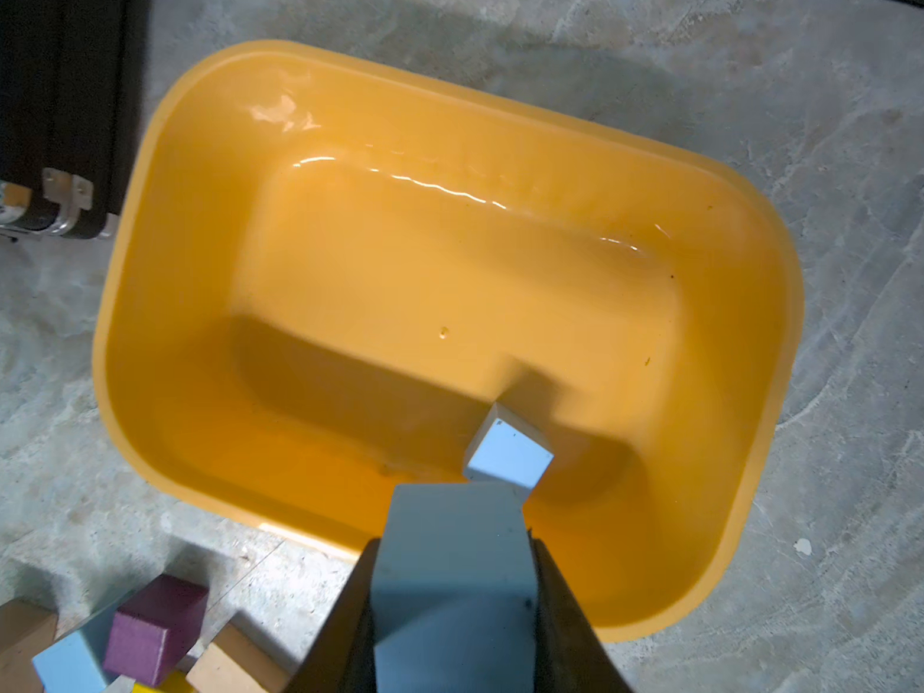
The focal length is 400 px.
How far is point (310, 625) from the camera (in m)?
0.216
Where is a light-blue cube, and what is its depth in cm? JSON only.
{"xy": [70, 664], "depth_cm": 19.3}
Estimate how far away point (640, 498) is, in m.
0.178
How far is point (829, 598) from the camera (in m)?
0.203
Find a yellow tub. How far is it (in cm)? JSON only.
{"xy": [397, 248], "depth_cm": 21.0}
